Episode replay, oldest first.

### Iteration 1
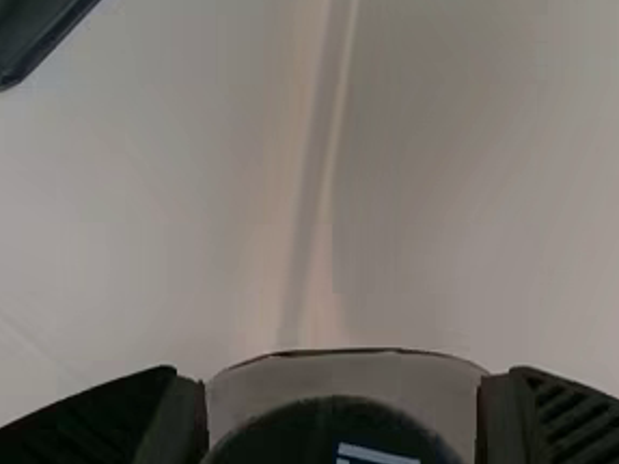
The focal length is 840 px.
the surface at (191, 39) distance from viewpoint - 341 millimeters.

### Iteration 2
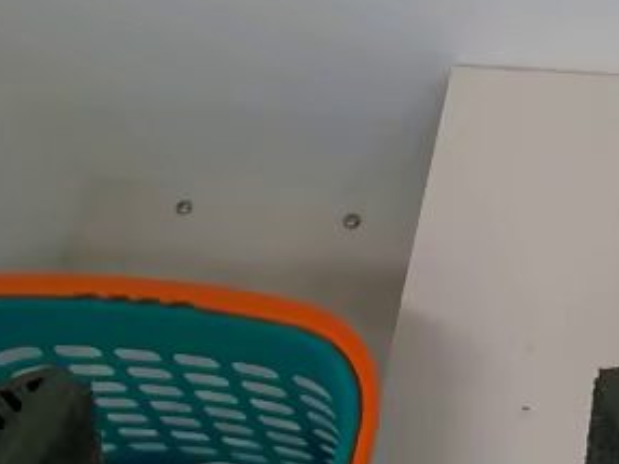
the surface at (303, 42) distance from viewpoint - 534 millimeters.
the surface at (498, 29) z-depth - 484 millimeters.
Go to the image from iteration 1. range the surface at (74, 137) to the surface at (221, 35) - 68 millimeters.
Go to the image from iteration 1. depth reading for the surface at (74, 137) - 332 millimeters.
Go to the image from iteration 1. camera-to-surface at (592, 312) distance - 278 millimeters.
